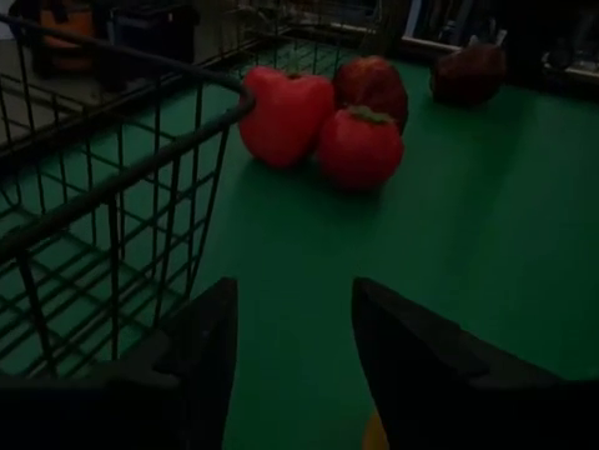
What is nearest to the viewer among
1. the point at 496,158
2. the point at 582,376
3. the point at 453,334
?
the point at 453,334

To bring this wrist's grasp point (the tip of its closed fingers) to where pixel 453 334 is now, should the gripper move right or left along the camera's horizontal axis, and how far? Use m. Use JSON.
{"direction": "right", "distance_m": 0.028}

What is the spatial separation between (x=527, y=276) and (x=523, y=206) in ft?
0.305

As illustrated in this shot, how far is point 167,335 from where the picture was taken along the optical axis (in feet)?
0.230

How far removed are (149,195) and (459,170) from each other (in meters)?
0.281

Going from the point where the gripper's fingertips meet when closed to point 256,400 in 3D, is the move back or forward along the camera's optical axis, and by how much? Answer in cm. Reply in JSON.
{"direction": "forward", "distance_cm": 7.7}

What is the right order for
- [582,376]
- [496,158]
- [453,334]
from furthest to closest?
[496,158] → [582,376] → [453,334]

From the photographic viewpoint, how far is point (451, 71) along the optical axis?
51.2 centimetres

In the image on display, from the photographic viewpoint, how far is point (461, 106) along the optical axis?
1.746 ft

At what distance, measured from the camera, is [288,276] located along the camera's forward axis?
25.3 cm

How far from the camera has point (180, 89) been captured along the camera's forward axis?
47.1 cm

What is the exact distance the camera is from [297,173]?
0.353m

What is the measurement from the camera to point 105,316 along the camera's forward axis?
0.208 meters

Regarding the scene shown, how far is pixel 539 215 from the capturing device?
345 millimetres

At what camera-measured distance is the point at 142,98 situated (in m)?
0.416

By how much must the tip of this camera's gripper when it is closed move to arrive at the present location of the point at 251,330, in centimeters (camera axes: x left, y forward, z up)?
(2.6, 10.7, -3.7)

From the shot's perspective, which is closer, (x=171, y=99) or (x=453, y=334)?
(x=453, y=334)

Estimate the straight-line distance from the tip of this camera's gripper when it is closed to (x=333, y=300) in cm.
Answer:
13.7

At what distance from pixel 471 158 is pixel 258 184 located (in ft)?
0.726

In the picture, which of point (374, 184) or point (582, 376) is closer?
point (582, 376)

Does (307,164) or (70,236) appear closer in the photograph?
(70,236)

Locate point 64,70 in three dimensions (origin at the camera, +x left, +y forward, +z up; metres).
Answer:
(1.709, 2.776, 1.121)

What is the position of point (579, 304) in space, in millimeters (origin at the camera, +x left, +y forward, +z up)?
(-175, 268, -50)

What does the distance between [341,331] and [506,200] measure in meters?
0.218

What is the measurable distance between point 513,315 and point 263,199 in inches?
7.24

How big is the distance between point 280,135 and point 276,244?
0.314 ft

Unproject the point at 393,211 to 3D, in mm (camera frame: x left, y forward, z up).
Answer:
(-73, 325, 10)
